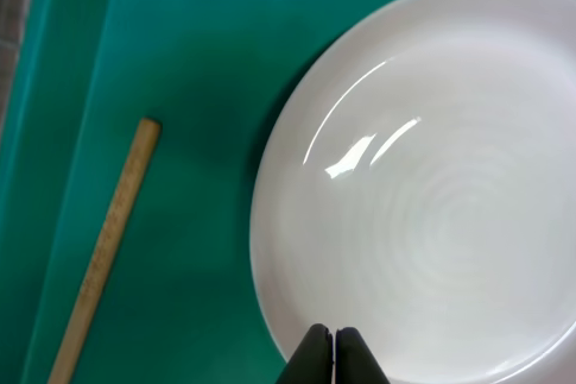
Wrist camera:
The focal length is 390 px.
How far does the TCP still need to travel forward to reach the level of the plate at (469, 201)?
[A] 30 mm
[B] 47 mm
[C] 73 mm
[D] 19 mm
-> C
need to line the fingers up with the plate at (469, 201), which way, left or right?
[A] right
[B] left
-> A
